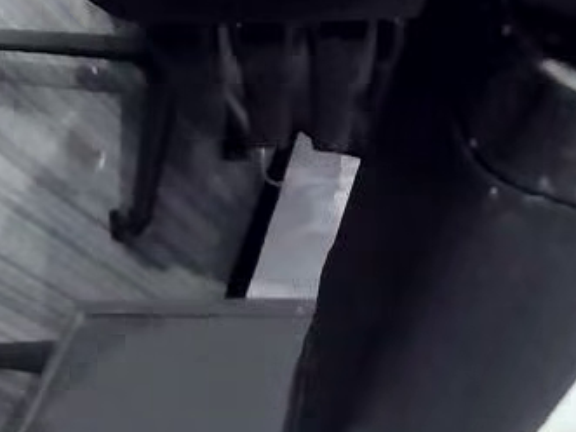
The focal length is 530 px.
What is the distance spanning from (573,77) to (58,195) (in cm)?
90.3

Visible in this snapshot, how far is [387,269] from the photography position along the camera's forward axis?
0.207 ft

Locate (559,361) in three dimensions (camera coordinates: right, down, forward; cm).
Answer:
(3.2, 1.7, 6.1)

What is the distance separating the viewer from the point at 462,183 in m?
0.053

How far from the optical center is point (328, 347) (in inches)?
2.93

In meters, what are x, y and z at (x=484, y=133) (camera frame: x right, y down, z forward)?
(0.019, -0.008, 0.050)

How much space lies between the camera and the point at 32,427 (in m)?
0.544

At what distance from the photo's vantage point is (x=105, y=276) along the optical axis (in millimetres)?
928

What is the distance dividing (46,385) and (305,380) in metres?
0.567

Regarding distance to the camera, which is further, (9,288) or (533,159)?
(9,288)

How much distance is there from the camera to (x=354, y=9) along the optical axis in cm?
7.0

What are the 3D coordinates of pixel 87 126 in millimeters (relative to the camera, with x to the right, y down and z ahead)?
(-326, -150, 913)

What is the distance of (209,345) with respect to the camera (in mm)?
472

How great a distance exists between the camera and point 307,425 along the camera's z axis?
79 millimetres

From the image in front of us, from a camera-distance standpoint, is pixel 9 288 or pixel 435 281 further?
pixel 9 288

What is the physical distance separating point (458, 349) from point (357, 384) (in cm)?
1.5

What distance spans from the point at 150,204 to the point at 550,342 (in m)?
0.962

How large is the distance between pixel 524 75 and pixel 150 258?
39.71 inches

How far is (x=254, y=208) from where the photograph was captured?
1.318 metres
